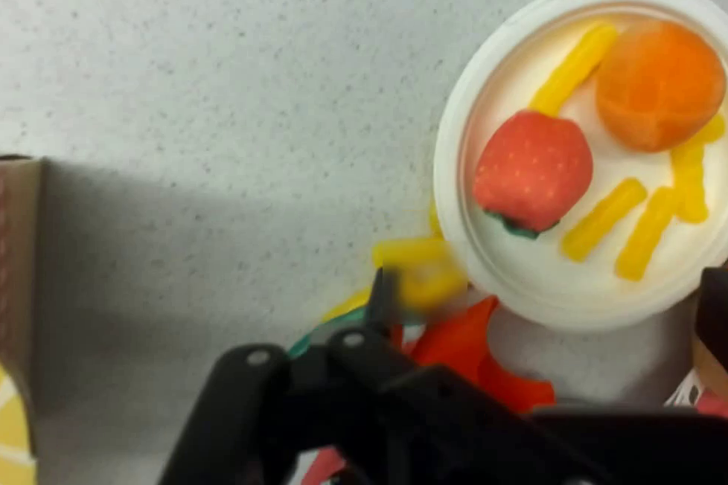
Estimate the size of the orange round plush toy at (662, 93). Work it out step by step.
Actual size ≈ 5.3 cm
Edge pixels: (614, 44), (699, 130)
Size in the image = √((699 - 614)² + (130 - 44)²) = 121 px
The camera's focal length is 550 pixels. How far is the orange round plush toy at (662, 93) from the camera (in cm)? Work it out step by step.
Depth = focal length × actual size / size in the image = 550 × 5.3 / 121 = 24.1 cm
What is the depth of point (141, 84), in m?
0.24
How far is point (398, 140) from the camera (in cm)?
26.5
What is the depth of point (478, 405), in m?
0.09
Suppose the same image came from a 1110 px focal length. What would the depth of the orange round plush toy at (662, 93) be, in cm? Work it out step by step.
Depth = focal length × actual size / size in the image = 1110 × 5.3 / 121 = 48.6 cm
